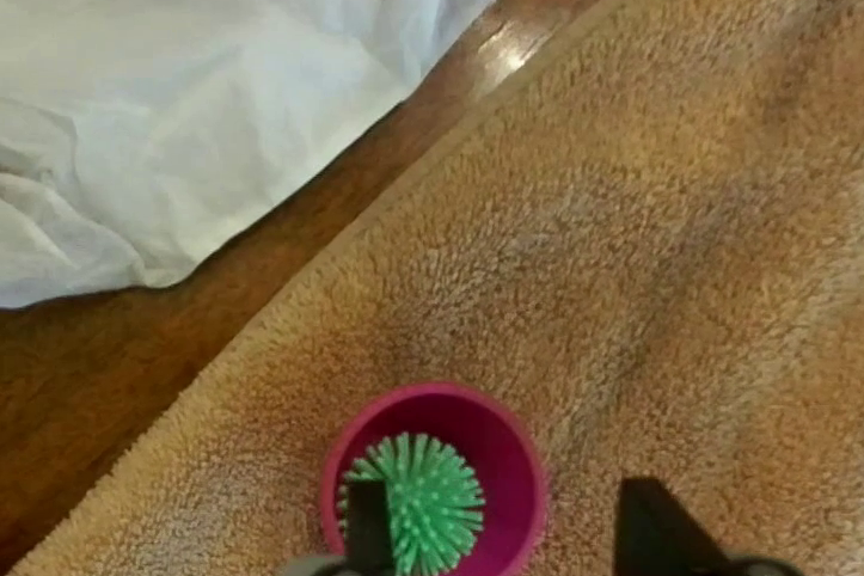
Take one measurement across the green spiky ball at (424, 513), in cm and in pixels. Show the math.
Physical span ≈ 3.9 cm
Edges: (360, 458), (469, 551)
Span in the image = √((469 - 360)² + (551 - 458)²) = 143 px
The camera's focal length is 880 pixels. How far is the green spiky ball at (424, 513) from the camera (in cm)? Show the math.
Distance from the camera = focal length × physical span / span in the image = 880 × 3.9 / 143 = 24.0 cm
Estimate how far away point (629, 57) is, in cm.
25.8
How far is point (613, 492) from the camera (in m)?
0.27
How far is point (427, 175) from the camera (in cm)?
25.3
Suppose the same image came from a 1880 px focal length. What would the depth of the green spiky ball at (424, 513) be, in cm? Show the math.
Distance from the camera = focal length × physical span / span in the image = 1880 × 3.9 / 143 = 51.3 cm
